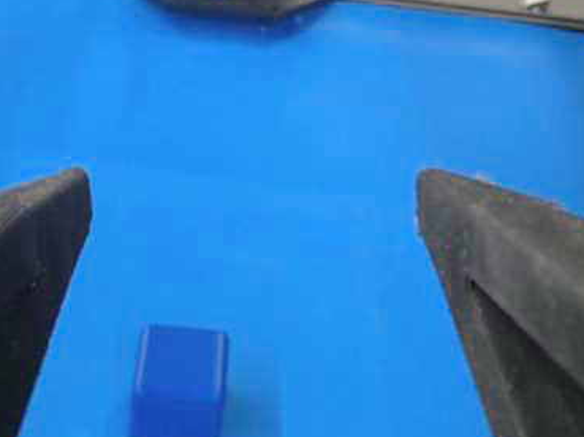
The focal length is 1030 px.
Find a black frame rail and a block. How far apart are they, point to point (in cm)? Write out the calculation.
Black frame rail: at (511, 13), depth ≈ 82.4 cm
Block: at (179, 385), depth ≈ 44.0 cm
Difference in the image plane ≈ 31.3 cm
Depth difference = 82.4 - 44.0 = 38.4 cm
Straight-line distance = √(difference in the image plane² + depth difference²) = √(31.3² + 38.4²) = 49.5 cm
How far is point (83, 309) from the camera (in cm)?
51.5
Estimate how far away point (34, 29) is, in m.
0.713
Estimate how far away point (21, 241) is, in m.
0.127
